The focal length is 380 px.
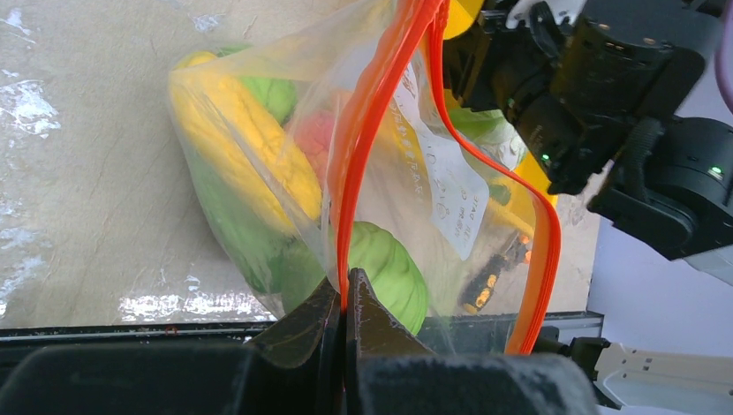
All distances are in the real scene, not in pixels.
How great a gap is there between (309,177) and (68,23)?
0.676ft

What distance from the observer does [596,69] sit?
0.678 ft

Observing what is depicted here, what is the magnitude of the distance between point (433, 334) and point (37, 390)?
0.512m

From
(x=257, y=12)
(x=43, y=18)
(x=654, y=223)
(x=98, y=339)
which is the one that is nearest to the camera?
(x=654, y=223)

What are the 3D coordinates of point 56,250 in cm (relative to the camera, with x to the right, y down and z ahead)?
(-21.8, 3.0, 26.6)

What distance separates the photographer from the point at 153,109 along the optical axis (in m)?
0.294

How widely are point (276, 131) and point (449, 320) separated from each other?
39.0cm

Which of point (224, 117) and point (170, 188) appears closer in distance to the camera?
point (224, 117)

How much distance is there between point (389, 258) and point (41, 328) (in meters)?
0.250

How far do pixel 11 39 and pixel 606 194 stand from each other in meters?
0.395

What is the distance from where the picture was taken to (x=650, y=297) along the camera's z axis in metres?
0.731

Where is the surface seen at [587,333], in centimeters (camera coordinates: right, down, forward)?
(44.9, 25.5, 76.3)

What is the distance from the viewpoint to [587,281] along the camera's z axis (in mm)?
760

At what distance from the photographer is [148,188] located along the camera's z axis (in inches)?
11.67

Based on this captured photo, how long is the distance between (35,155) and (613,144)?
1.260 feet

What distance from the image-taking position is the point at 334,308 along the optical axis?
0.099m

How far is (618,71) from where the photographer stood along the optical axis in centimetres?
20.3

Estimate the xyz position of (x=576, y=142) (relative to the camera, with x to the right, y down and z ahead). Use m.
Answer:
(0.140, -0.043, 0.252)

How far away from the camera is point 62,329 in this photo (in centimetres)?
27.1

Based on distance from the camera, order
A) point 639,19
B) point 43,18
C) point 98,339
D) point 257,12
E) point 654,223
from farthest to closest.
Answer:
1. point 257,12
2. point 98,339
3. point 43,18
4. point 654,223
5. point 639,19

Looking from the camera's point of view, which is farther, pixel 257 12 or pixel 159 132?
pixel 257 12

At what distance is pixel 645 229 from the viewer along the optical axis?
0.237 meters

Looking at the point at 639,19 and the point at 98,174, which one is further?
the point at 98,174
